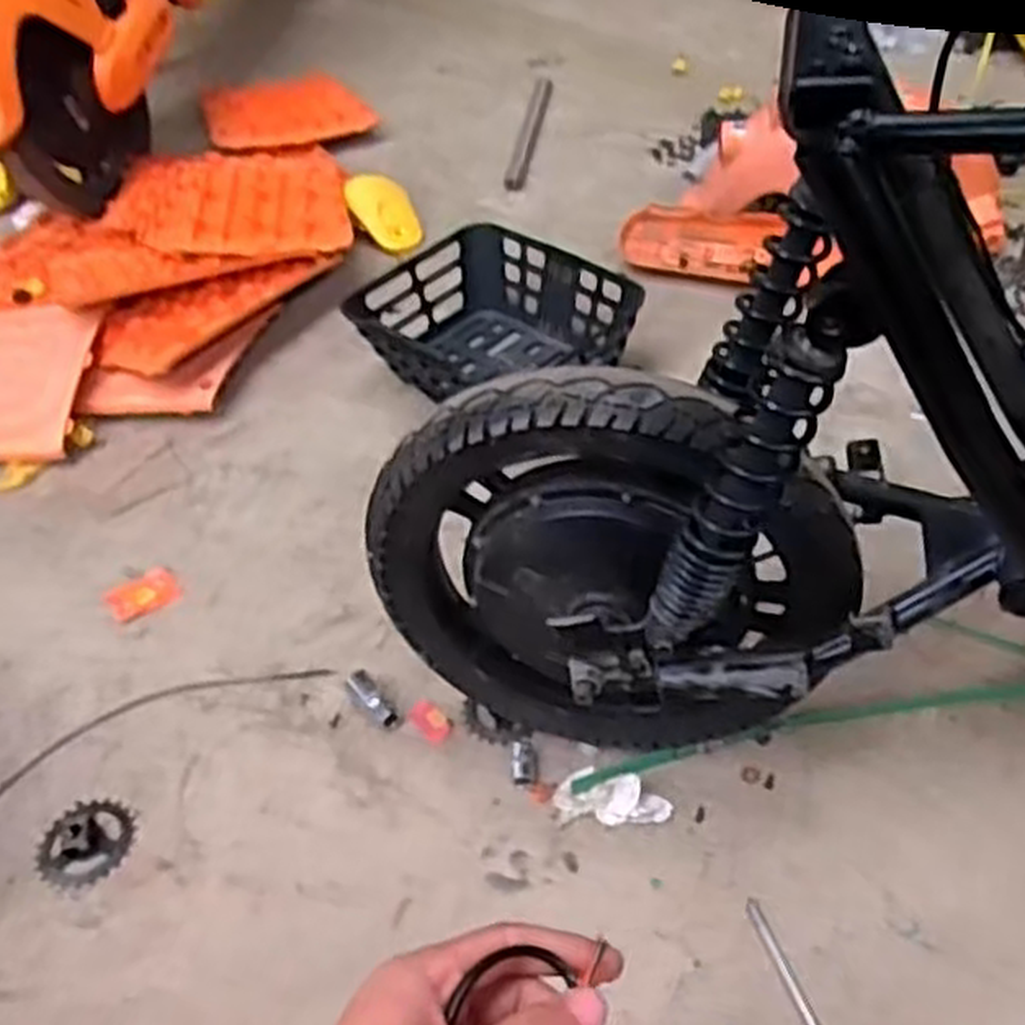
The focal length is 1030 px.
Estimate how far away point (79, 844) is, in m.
0.926
